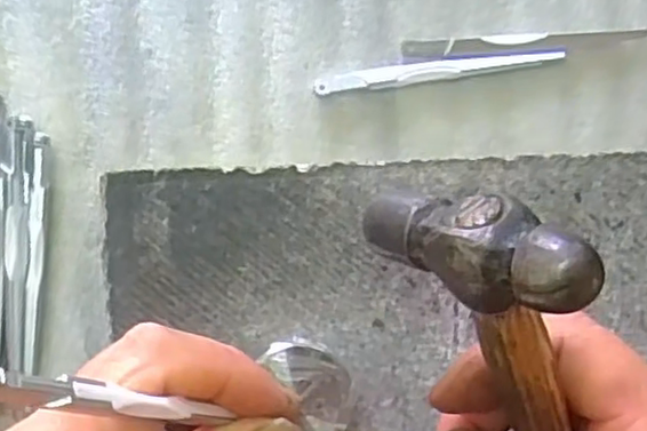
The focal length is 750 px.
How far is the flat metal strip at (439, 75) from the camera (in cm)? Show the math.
Opposite edges: (313, 86), (565, 56)
Actual size ≈ 10.2 cm
Size in pixels = √((565 − 313)² + (86 − 56)²) = 254 px
Depth = focal length × actual size / size in pixels = 750 × 10.2 / 254 = 30.1 cm
